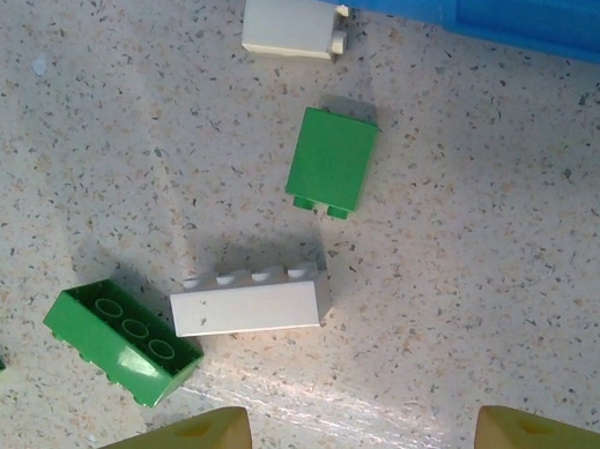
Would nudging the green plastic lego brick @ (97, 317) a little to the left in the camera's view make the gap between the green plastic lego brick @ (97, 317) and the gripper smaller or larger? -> Larger.
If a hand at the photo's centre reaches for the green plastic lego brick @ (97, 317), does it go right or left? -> Left.
